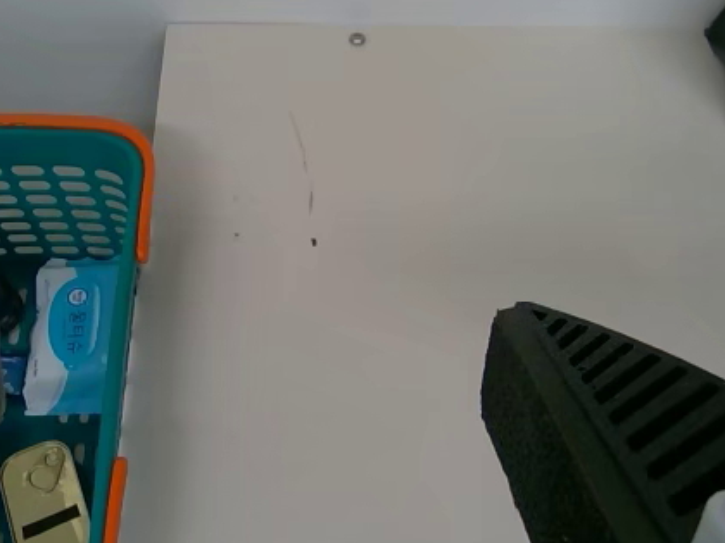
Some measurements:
By how much does the camera's distance to point (641, 61) exceed its distance to point (456, 418) (m)?
Answer:
0.160
distance camera point (546, 131)
Answer in m.
Answer:
0.570
How far away does point (37, 138) sit from the point where this was shot (m)?
Answer:
0.479
How far from the camera would you say point (651, 445) is (m)?
Answer:
0.084
What's the distance from my viewpoint to point (199, 168) (m)?
Answer:
0.519
Depth of point (699, 106) from the viewer (m)?
Answer:
0.598
